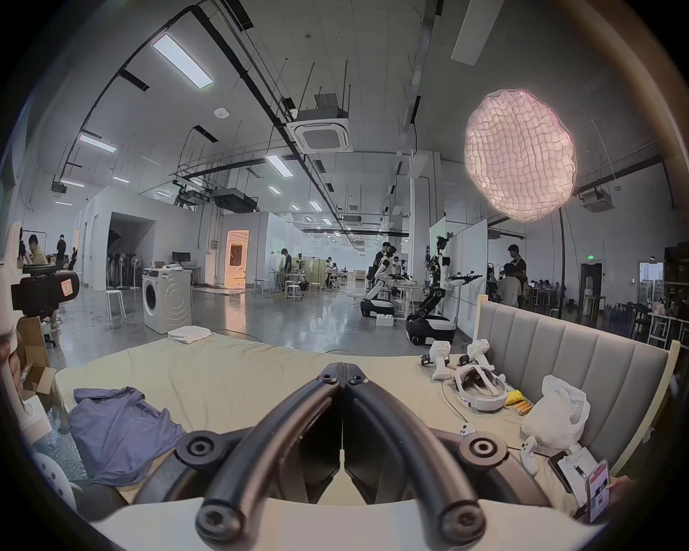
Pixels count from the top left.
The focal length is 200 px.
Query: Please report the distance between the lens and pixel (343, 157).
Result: 651.8 cm, roughly.
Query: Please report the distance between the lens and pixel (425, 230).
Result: 588.0 cm, roughly.
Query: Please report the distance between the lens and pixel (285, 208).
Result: 749.0 cm, roughly.
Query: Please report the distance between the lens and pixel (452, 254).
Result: 372.1 cm, roughly.
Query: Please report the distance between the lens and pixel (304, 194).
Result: 742.2 cm, roughly.
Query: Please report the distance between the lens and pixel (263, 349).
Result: 110.3 cm, roughly.
